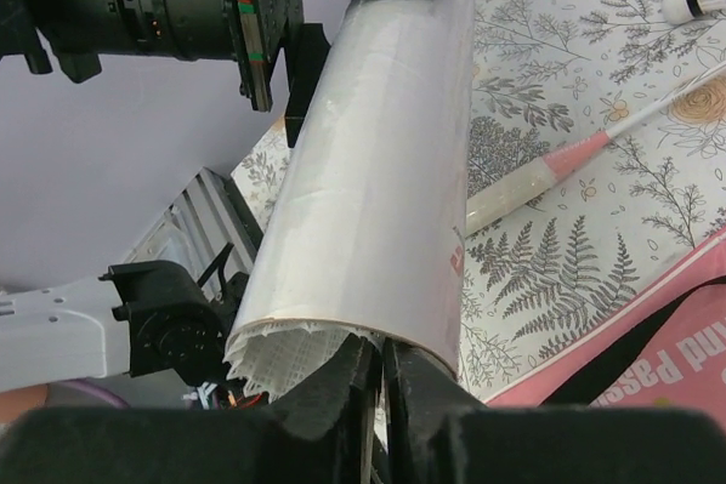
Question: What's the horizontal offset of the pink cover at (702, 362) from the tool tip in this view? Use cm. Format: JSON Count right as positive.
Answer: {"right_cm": 17.8}

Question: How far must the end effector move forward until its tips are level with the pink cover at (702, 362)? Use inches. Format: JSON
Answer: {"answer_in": 1.8}

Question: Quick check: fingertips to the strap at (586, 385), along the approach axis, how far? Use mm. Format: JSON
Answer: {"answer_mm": 45}

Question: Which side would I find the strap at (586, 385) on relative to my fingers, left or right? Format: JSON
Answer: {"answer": "right"}

